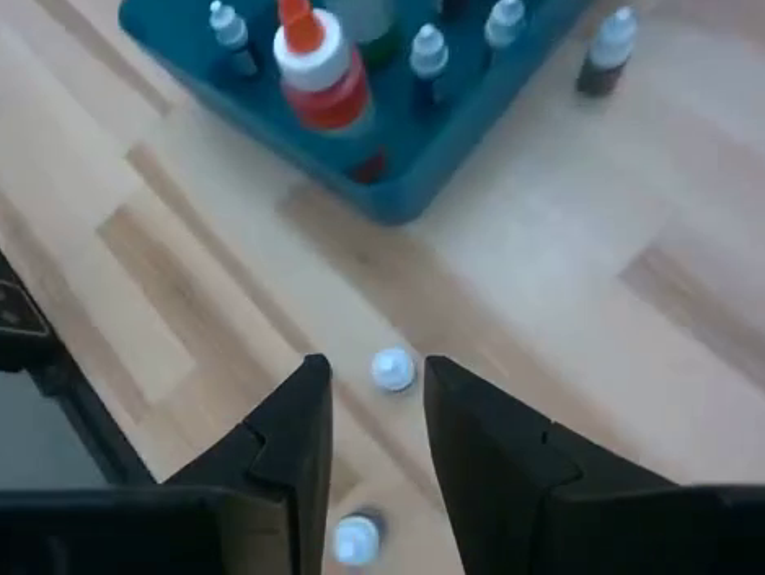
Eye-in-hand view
Q1. Along the approach axis only, how far from the fingertips to the white-capped bottle near column 393, row 371? (in centimetres) Roughly is fine.
A1. about 9 cm

Q2. Tell me if the white-capped bottle near column 393, row 371 is further right than the fingers. (yes/no)
A2. yes

